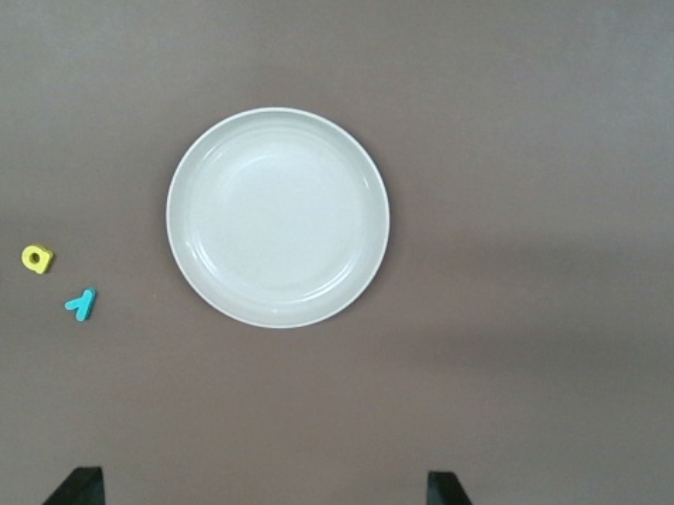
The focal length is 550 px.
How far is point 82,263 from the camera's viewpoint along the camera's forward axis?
52.1cm

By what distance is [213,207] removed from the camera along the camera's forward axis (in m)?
0.50

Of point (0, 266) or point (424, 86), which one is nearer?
point (424, 86)

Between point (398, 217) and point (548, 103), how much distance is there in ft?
0.53

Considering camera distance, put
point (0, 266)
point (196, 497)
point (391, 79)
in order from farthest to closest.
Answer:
1. point (196, 497)
2. point (0, 266)
3. point (391, 79)

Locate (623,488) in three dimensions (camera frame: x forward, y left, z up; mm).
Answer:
(578, -303, -250)

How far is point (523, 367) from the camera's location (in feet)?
1.79

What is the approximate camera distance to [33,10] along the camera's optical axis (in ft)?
1.54

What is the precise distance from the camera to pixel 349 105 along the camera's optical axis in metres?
0.49

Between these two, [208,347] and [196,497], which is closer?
[208,347]

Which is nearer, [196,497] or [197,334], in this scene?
[197,334]

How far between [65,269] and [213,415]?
0.21 metres

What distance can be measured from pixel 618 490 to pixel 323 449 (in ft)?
1.03

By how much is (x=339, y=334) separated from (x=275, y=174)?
0.548 feet

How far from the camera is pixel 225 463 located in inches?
22.52

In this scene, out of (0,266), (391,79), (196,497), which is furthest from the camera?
(196,497)

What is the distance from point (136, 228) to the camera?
51.4 cm

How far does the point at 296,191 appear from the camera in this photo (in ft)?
1.65

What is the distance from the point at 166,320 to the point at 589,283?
41.0 centimetres

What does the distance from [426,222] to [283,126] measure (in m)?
0.16

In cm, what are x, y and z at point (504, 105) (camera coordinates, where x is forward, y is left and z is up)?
(49.1, -14.5, 12.7)

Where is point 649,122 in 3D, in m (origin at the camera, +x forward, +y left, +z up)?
(0.495, -0.270, 0.112)

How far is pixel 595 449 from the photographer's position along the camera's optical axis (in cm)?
56.8
